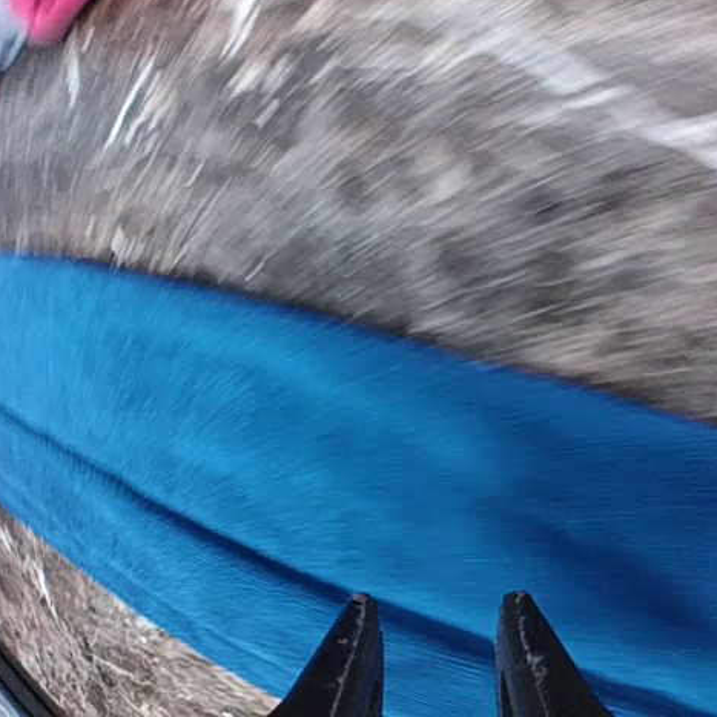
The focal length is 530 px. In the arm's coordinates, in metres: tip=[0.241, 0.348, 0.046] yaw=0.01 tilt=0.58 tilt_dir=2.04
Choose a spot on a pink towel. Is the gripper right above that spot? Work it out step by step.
Pink towel: at (46, 6)
Spot straight below the gripper: (480, 558)
Gap right in the picture ≈ -0.215 m
Gap up in the picture ≈ 0.237 m
Picture right, in the arm's axes = (cos(yaw), sin(yaw)) = (cos(0.01), sin(0.01)) = (1.000, 0.010)
Picture up, in the arm's axes = (-sin(yaw), cos(yaw)) = (-0.010, 1.000)
Move = gap right * picture right + gap up * picture up = -0.215 * (1.000, 0.010) + 0.237 * (-0.010, 1.000) = (-0.217, 0.235) m
Goal = tip + move = (0.241, 0.348) + (-0.217, 0.235) = (0.024, 0.583) m
Distance to move = sqrt((-0.217)^2 + 0.235^2) = 0.320 m
Lined up (within 0.02 m)? 0.320 >= 0.02, so no
